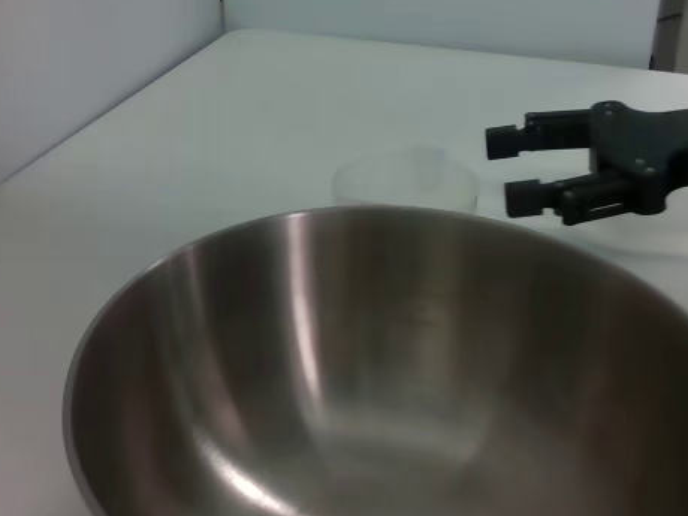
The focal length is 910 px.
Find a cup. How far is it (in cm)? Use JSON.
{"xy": [406, 183], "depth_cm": 60.7}
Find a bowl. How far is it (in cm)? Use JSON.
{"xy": [391, 370], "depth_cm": 40.8}
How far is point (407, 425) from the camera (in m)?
0.40
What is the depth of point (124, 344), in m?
0.35
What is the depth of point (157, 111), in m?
0.74
